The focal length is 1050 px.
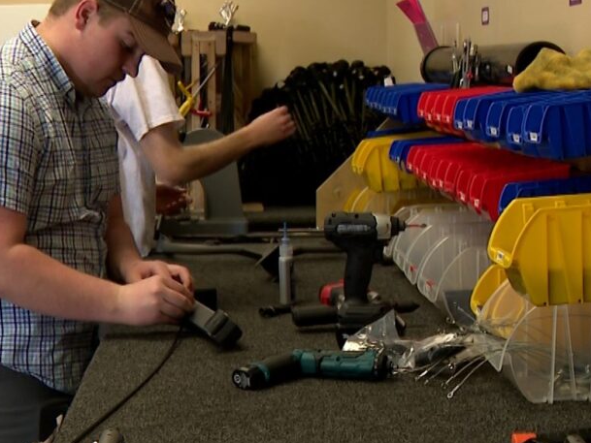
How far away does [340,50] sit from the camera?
4.88 meters

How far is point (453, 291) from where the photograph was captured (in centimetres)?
205

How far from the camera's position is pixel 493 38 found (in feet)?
9.23

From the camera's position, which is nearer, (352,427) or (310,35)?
(352,427)

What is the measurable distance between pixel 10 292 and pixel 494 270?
79 centimetres

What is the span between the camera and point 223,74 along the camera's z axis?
4.44 m

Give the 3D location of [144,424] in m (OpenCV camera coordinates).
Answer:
(-0.21, 0.28, 1.48)

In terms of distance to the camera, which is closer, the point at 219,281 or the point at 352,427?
the point at 352,427

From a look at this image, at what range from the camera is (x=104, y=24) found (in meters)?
1.92

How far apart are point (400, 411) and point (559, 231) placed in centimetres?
35

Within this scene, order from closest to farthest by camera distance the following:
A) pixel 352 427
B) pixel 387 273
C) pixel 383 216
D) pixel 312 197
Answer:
1. pixel 352 427
2. pixel 383 216
3. pixel 387 273
4. pixel 312 197

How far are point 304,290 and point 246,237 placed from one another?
760 mm

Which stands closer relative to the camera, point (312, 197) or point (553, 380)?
point (553, 380)

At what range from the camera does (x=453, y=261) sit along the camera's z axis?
212cm

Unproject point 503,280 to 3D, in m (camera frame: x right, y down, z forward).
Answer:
(0.33, 0.09, 1.65)

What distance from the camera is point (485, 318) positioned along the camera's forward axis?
164cm

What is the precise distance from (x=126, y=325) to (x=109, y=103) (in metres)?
0.82

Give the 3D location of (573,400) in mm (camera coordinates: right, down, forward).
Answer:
(407, 264, 1508)

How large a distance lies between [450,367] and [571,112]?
0.50 metres

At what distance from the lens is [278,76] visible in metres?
4.88

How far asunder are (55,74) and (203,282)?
2.47ft

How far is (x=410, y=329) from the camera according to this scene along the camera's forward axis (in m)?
1.96

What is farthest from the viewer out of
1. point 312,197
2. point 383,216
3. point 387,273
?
point 312,197
